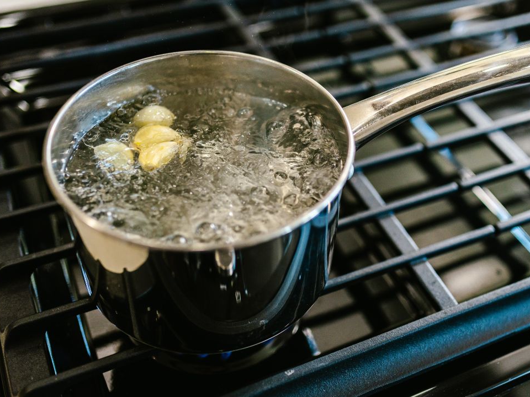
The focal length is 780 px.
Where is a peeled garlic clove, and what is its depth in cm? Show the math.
Pixel: (154, 136)
Edges: (132, 140), (178, 133)
Apparent size = √((178 − 132)² + (140 − 133)²) = 47 px
Actual size ≈ 2.8 cm
Depth = focal length × actual size ÷ apparent size = 780 × 2.8 ÷ 47 = 46.5 cm
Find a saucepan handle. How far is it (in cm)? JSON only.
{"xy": [468, 82], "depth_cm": 47.0}
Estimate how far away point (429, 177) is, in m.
0.596
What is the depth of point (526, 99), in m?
0.662
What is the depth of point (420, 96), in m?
0.466
